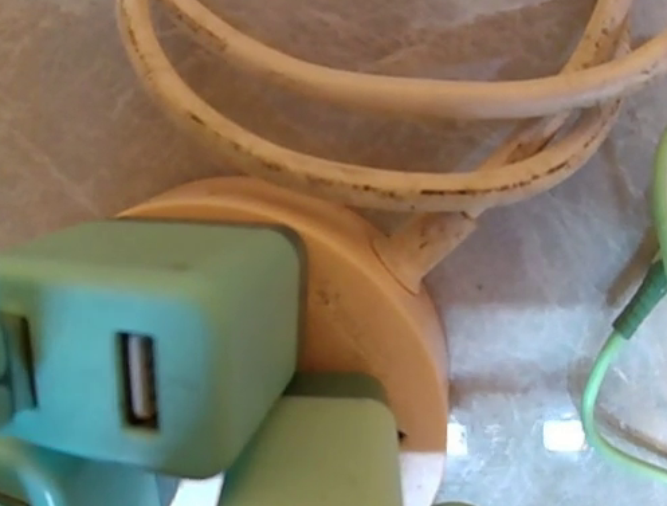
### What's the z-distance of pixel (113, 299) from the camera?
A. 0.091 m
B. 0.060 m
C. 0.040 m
B

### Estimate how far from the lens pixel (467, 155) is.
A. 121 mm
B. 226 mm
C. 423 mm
A

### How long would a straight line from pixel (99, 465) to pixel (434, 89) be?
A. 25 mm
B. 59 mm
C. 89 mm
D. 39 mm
C

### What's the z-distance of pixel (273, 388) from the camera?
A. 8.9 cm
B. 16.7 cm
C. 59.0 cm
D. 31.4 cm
A

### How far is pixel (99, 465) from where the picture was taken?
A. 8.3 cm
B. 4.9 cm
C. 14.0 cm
A

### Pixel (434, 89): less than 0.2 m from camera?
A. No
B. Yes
B

